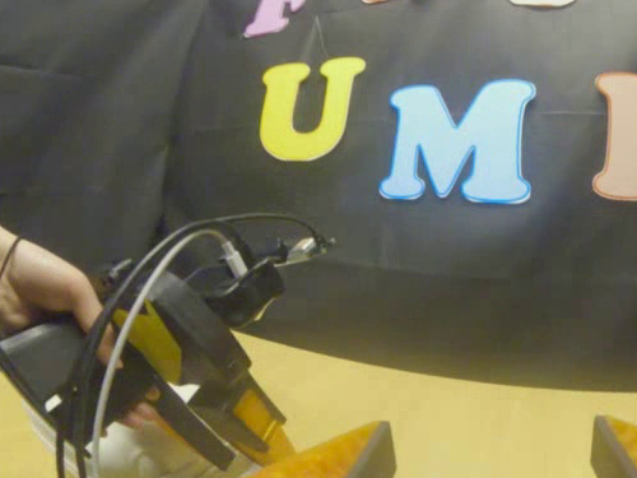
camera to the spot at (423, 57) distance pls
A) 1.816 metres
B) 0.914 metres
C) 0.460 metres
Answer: B
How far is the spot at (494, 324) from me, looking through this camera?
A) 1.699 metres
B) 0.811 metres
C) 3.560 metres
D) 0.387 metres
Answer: B
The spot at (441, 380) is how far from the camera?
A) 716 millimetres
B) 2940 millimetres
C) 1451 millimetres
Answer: A
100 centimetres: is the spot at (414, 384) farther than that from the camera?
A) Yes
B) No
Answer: B
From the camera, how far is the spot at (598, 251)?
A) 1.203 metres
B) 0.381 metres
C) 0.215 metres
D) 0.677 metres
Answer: D
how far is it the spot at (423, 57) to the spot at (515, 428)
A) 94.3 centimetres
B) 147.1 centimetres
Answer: A
